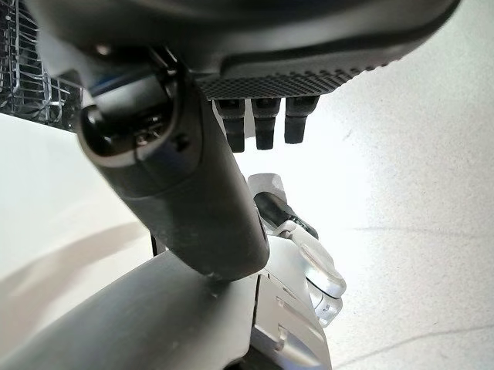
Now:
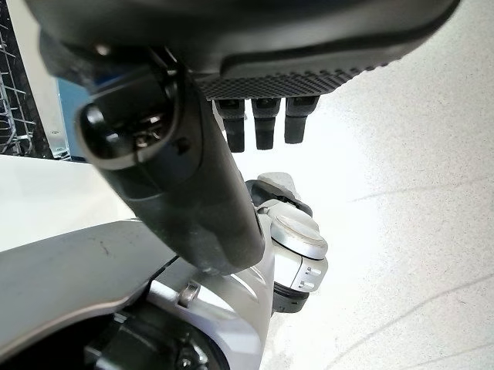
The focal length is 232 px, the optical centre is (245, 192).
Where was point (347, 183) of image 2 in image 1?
[360, 217]
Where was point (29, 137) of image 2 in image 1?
[60, 105]
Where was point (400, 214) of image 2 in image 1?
[405, 259]
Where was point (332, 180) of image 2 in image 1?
[345, 211]
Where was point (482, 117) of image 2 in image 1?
out of view
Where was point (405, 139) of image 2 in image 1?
[426, 188]
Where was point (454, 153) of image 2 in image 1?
[469, 212]
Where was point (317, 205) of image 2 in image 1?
[325, 232]
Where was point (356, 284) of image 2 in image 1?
[346, 317]
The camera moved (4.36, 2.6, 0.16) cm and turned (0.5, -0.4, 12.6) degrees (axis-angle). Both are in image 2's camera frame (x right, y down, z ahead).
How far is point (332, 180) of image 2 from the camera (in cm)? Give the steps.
Match in image 1: (345, 211)
Lens distortion: small
Without the rotation = (345, 211) rotated by (-0.5, 0.4, -12.6) degrees = (349, 191)
Shift in x = 349 - 332 = 17 px
Pixels from centre = 349 - 245 = 104 px
Depth = (focal length * move right - pixels from centre * move ahead) / shift = (232 * 4.36 - 104 * 0.16) / 17 = (1011.52 - 16.64) / 17 = 994.88 / 17 = 58.5 cm
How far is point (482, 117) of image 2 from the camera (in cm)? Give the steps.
Match in image 1: out of view, so can't triangulate
Estimated depth: about 50.1 cm
